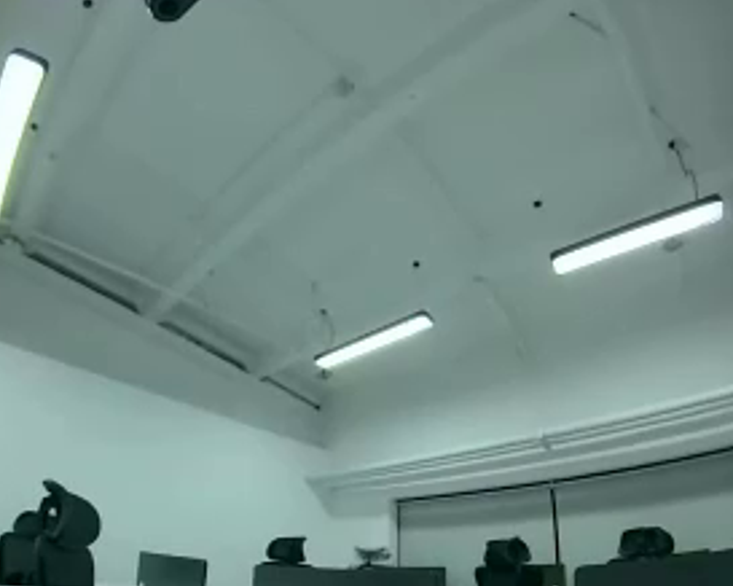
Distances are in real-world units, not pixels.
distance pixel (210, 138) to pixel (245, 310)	6 ft
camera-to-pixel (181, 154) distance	9 ft
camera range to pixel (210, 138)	9 ft
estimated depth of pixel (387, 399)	16 ft
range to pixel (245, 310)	13 ft
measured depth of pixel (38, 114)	7 ft
